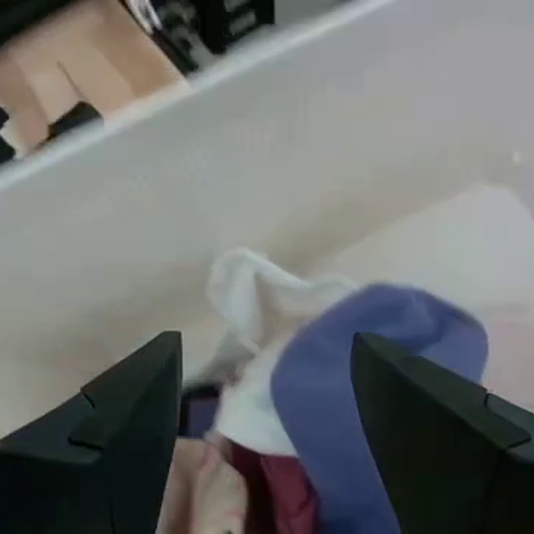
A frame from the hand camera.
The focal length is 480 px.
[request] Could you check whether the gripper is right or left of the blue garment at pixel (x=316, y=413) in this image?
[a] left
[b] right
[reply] [a]
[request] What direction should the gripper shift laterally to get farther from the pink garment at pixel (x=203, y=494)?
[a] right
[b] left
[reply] [a]
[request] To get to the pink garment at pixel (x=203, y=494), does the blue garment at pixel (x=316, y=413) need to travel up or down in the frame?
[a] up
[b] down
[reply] [b]
